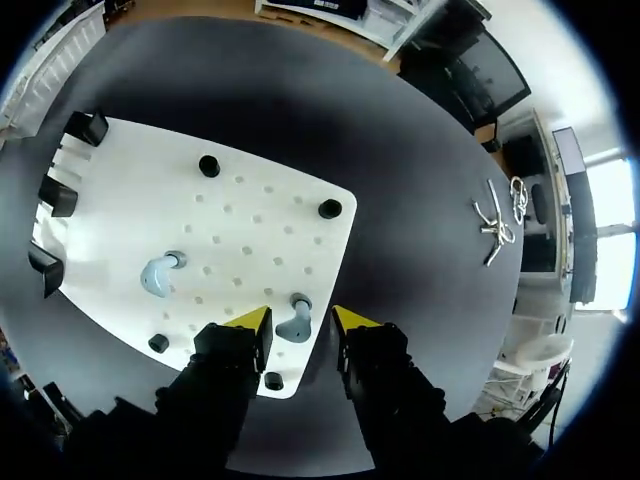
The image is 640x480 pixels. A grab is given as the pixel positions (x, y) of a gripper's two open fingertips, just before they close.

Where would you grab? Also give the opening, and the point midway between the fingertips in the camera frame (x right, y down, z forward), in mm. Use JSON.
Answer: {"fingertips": [[143, 263], [195, 276]], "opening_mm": 37, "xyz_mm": [-82, 22, 103]}

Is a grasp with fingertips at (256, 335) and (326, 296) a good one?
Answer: Yes

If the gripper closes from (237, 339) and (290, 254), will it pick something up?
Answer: No

